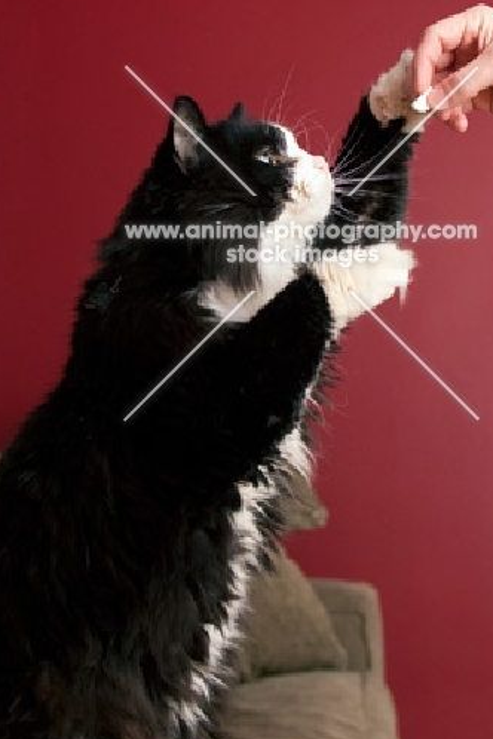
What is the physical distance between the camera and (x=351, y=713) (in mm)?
2692

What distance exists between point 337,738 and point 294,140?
4.50ft

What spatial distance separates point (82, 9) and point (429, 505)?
179 cm

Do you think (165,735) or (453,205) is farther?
(453,205)

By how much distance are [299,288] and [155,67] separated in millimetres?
2683

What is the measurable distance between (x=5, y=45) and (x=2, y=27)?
5 cm

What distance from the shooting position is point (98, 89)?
3781 mm

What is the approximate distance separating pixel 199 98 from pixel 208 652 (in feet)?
8.80

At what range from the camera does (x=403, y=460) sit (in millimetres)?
3761

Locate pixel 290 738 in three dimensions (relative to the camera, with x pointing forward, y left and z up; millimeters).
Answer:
(2474, -83, -682)

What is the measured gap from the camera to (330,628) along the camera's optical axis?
10.2 ft

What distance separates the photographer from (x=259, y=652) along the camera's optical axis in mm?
3012

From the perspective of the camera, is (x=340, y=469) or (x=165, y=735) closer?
(x=165, y=735)

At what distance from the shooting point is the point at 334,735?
2.52 meters

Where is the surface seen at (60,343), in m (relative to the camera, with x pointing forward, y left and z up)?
(3.82, 0.55, 0.08)

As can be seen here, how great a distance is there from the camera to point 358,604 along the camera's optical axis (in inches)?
128

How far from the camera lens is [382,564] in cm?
378

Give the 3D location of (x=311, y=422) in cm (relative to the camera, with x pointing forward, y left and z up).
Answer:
(134, -7, -5)

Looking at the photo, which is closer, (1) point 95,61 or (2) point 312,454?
(2) point 312,454

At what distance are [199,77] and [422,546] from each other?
1519mm

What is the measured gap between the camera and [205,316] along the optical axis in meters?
1.31
